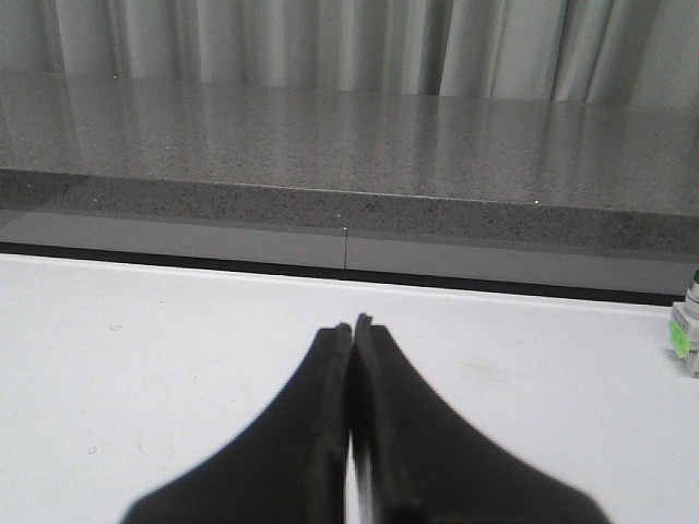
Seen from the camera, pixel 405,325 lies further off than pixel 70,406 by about 107 mm.
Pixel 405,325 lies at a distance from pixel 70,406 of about 266 mm.
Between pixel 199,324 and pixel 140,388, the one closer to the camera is pixel 140,388.
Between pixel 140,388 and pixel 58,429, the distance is 57 mm.
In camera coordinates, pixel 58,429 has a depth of 350 mm.
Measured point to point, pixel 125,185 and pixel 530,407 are 417 mm apart.
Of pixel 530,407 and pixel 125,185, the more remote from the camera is pixel 125,185.
